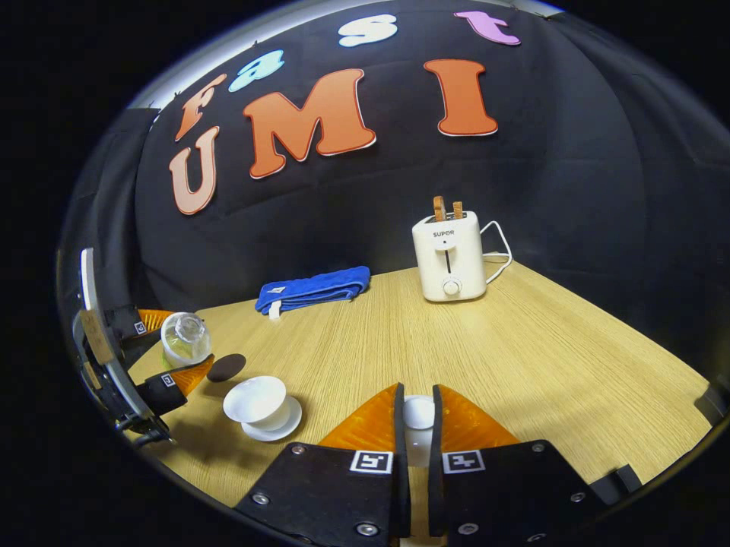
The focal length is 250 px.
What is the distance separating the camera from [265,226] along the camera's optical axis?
26.62 inches

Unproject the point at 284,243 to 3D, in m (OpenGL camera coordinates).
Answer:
(-0.242, 0.100, -0.696)

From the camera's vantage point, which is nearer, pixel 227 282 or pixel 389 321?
pixel 389 321

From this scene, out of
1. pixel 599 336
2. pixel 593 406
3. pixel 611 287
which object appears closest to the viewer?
pixel 593 406

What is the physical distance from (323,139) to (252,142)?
0.752 feet

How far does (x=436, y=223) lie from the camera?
0.392m

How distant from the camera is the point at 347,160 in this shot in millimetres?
565

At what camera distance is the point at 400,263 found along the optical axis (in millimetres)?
685

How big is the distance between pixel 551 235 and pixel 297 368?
68.8 centimetres

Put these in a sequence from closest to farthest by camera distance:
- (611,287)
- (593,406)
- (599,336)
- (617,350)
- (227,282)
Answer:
(593,406) → (617,350) → (599,336) → (611,287) → (227,282)

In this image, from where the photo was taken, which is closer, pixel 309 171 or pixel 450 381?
pixel 450 381

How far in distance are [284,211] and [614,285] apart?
95.6cm

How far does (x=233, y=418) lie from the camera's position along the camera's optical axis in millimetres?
172

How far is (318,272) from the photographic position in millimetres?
730

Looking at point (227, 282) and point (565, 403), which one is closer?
point (565, 403)

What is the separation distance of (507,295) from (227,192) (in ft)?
2.654

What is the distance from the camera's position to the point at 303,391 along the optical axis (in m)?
0.281

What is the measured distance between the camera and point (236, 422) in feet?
0.742

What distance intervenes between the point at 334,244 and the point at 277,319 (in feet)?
0.915

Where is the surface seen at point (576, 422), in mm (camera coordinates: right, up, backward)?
(170, -148, -107)

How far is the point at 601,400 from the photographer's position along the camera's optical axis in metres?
0.110

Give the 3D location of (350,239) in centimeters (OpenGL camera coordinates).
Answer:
(-4.3, 10.6, -66.9)

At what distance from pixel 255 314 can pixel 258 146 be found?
1.768ft
